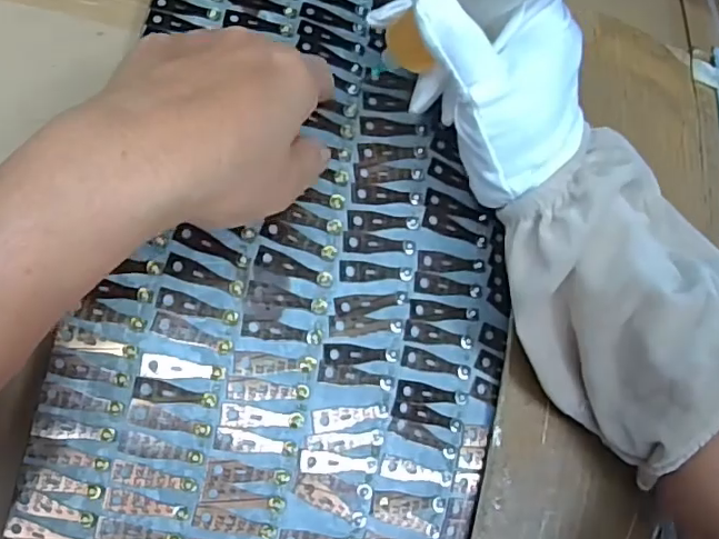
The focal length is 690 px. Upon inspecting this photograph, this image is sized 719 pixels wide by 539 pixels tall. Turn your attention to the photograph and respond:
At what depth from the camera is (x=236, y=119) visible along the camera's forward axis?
0.204 metres

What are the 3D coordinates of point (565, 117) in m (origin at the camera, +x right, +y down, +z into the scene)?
(0.090, -0.060, 0.274)

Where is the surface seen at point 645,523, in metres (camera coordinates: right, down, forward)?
(0.163, 0.129, 0.325)

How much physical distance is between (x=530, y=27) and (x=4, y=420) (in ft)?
0.896

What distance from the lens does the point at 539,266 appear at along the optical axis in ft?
0.917

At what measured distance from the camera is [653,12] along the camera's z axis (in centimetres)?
51.8

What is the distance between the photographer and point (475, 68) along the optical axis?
0.254 m

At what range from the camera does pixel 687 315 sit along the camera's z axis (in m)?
0.267

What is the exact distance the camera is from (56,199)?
0.168 meters

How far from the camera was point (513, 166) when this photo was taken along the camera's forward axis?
27.6 cm

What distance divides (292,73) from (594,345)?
17.1 cm

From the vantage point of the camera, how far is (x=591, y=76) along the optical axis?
1.227ft

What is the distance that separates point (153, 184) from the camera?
18.2 centimetres

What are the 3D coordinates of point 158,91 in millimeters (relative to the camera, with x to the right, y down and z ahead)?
(-61, -55, 200)
